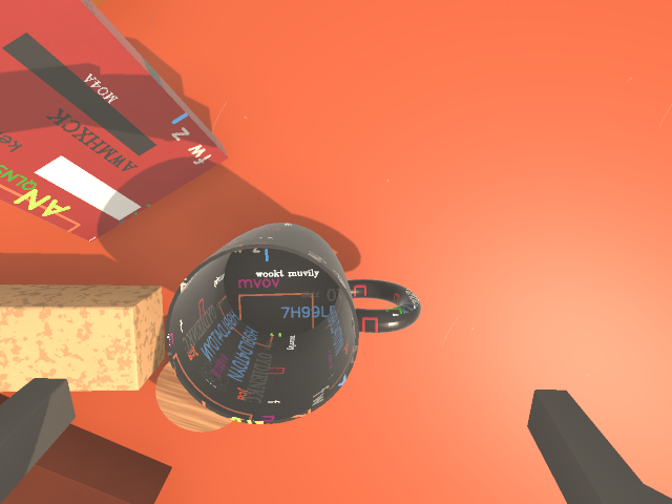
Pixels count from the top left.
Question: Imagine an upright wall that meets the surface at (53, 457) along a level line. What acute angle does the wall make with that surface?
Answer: approx. 0 degrees

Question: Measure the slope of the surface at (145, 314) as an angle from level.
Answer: approx. 90 degrees

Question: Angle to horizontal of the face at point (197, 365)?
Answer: approx. 90 degrees

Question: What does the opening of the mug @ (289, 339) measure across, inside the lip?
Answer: approx. 70 mm

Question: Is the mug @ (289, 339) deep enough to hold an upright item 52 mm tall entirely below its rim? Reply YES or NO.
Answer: YES

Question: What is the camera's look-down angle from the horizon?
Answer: approx. 79 degrees

